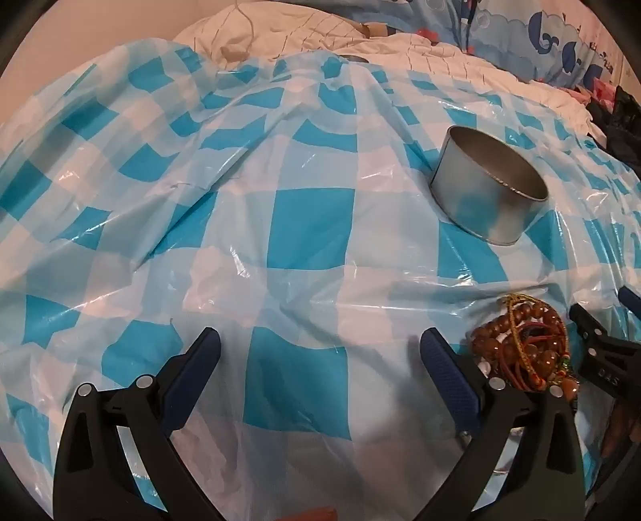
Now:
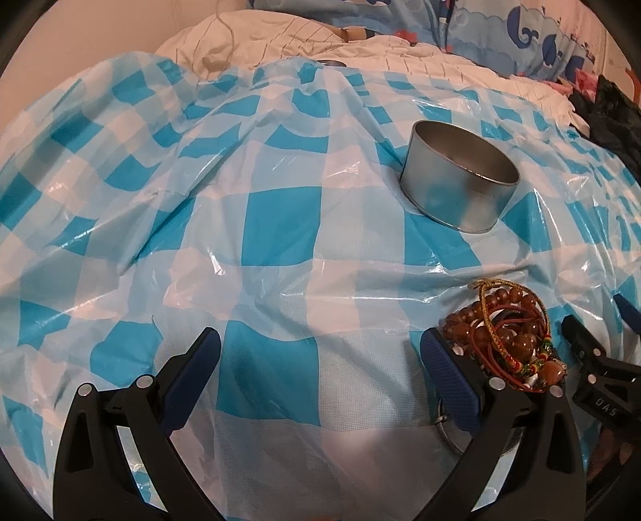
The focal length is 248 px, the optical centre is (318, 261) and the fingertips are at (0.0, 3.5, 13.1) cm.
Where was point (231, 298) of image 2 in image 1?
[255, 302]
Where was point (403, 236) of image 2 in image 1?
[437, 246]
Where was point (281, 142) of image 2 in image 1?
[309, 138]
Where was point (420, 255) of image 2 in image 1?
[452, 267]
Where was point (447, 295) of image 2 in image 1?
[474, 307]
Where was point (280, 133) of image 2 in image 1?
[306, 128]
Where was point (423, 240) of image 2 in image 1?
[456, 251]
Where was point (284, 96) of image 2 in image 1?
[310, 90]
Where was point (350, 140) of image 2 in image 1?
[381, 140]
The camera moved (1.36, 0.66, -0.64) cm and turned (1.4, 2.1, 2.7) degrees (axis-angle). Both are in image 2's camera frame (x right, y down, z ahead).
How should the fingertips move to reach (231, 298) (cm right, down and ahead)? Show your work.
Match in image 1: (255, 302)
Lens distortion: too large to triangulate
Depth by eye ~ 14.8 cm
Right of the camera ~ -5.5 cm
Down from the camera ~ 2.3 cm
From the fingertips = (right, down, depth) - fingertips = (-5.5, 2.3, 14.8) - (0.0, 3.5, 13.1) = (-5.5, -1.2, 1.7) cm
Between the fingers? no
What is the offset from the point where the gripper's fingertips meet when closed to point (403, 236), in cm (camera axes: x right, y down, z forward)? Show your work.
Match in image 1: (437, 246)
Lens distortion: too large to triangulate
Depth by eye ~ 14.9 cm
Right of the camera ~ 5.3 cm
Down from the camera ~ -1.6 cm
From the fingertips = (right, down, depth) - fingertips = (5.3, -1.6, 14.9) - (0.0, 3.5, 13.1) = (5.3, -5.1, 1.8) cm
Between the fingers? no
